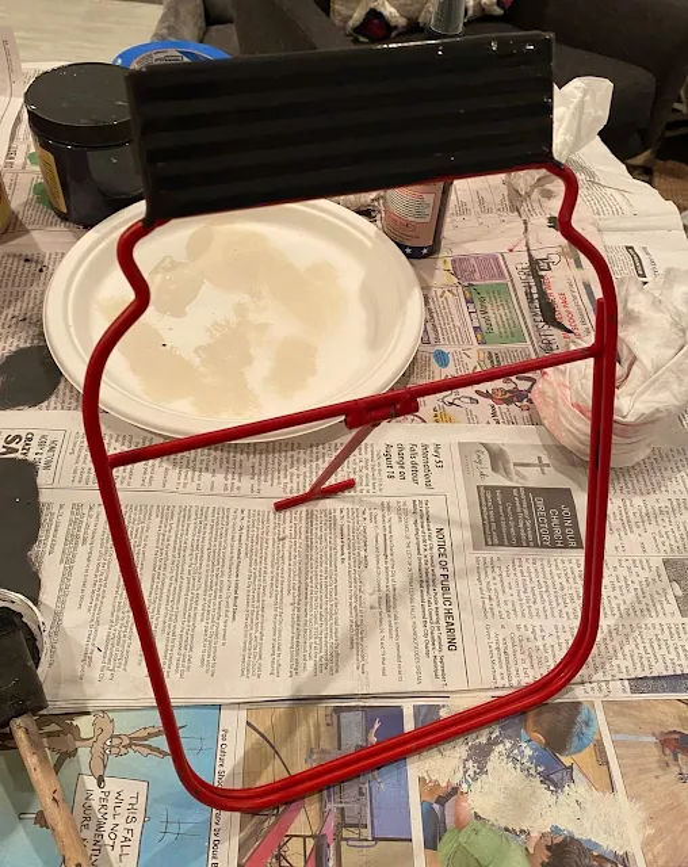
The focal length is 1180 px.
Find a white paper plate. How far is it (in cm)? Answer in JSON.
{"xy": [239, 314], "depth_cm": 89.5}
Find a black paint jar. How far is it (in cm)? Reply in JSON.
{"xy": [84, 140], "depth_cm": 88.9}
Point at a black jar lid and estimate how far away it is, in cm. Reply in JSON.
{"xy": [80, 106], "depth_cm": 90.0}
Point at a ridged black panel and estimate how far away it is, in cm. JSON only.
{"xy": [339, 122], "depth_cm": 57.1}
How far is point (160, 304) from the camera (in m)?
0.894
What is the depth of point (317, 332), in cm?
89.1
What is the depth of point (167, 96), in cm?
55.2
